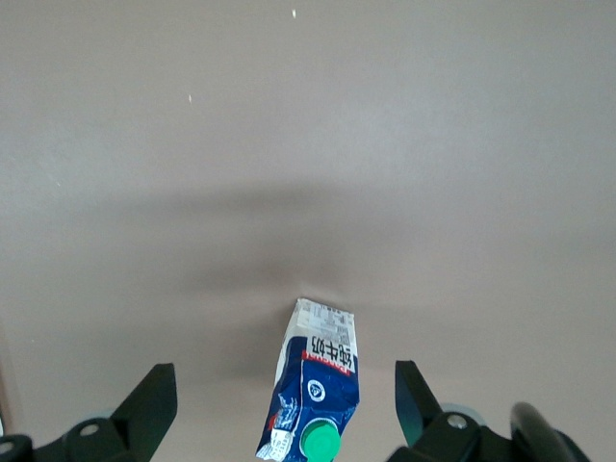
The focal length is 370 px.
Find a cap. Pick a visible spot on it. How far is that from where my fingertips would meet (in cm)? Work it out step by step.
Where the fingertips would meet: pixel (285, 368), depth ≈ 16.4 cm
Cap: pixel (320, 443), depth ≈ 29.8 cm
Forward = object depth - fingertip depth = 29.8 - 16.4 = 13.4 cm
Right of the fingertips ≈ 1.9 cm
Down from the fingertips ≈ 11.0 cm
Straight-line distance = √(forward² + right² + down²) = √(13.4² + 1.9² + 11.0²) = 17.4 cm
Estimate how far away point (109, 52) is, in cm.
44.7
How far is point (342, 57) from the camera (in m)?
0.437
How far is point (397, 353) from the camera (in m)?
0.495
